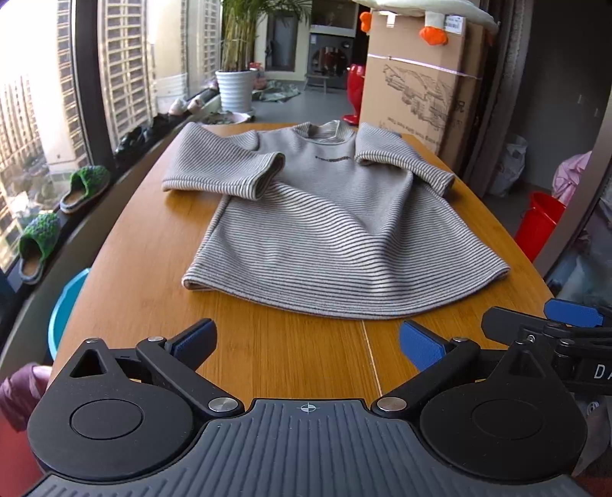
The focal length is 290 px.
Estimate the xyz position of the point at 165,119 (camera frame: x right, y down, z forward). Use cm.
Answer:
(-77.2, -73.0, 130.9)

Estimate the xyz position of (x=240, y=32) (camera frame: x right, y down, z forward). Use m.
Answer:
(-0.491, -1.616, 1.605)

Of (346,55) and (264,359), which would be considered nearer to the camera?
(264,359)

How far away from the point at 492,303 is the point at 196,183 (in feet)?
1.151

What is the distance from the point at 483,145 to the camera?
3.988ft

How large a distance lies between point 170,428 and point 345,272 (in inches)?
8.53

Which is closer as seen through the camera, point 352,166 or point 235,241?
point 235,241

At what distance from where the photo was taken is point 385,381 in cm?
18.7

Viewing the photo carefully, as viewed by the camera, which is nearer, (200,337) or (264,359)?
(200,337)

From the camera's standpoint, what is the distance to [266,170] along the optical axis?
12.35 inches

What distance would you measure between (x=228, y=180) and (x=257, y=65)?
138.21 inches

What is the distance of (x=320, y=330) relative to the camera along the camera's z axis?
21.7 cm

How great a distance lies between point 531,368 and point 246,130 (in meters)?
0.580

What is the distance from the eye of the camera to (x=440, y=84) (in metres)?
0.730

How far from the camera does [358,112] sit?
7.134 feet

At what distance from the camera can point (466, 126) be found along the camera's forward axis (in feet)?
2.654

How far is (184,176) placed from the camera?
12.37 inches

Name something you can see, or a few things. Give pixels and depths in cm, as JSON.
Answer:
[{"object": "wooden table", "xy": [153, 267], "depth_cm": 24.9}]
